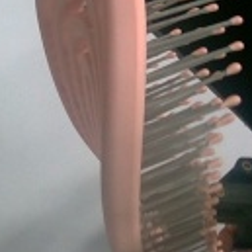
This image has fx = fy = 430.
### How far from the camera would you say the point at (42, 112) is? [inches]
13

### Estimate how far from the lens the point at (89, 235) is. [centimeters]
30

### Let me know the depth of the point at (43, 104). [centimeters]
34

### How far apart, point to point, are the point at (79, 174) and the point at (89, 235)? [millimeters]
46

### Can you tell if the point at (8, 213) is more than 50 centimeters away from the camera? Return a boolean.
False

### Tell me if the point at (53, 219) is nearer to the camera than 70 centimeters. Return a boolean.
True

